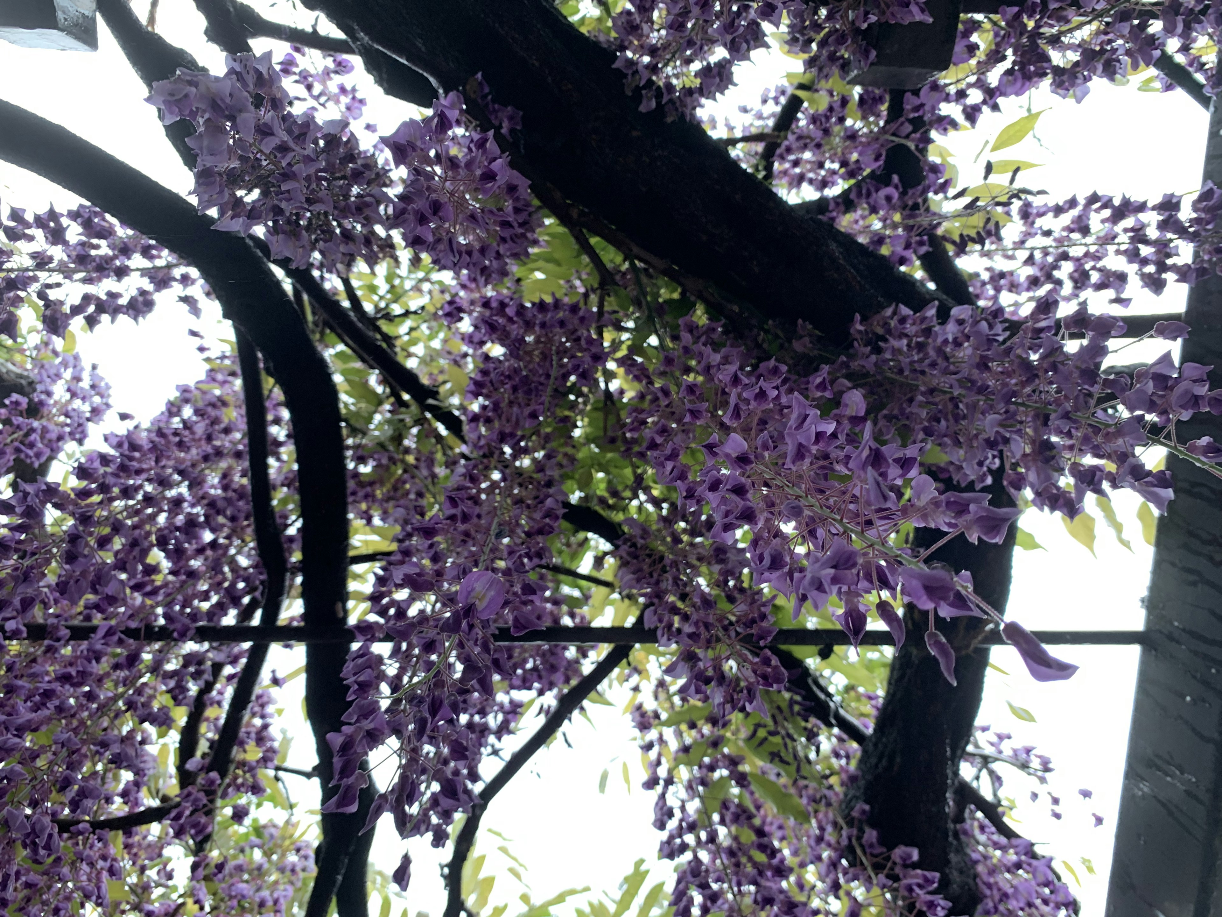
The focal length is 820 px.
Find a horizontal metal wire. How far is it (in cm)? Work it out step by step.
Location: (552, 632)
Edges: (14, 641), (1143, 641)
Apparent size = 1143 - 14 = 1129 px
Real size: about 99.2 cm
Distance from the camera = focal length * real size / apparent size = 820 * 99.2 / 1129 = 72.0 cm
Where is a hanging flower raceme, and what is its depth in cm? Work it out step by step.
Location: (347, 176)
Edges: (149, 99), (530, 231)
Apparent size = sqrt((530 - 149)^2 + (231 - 99)^2) = 403 px
Real size: about 28.0 cm
Distance from the camera = focal length * real size / apparent size = 820 * 28.0 / 403 = 57.0 cm
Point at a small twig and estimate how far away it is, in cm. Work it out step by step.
Location: (121, 819)
Edges: (56, 827), (181, 803)
Apparent size = sqrt((181 - 56)^2 + (827 - 803)^2) = 127 px
Real size: about 12.9 cm
Distance from the camera = focal length * real size / apparent size = 820 * 12.9 / 127 = 83.3 cm
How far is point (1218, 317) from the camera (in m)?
0.952
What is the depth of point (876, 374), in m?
0.733
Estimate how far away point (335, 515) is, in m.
0.840
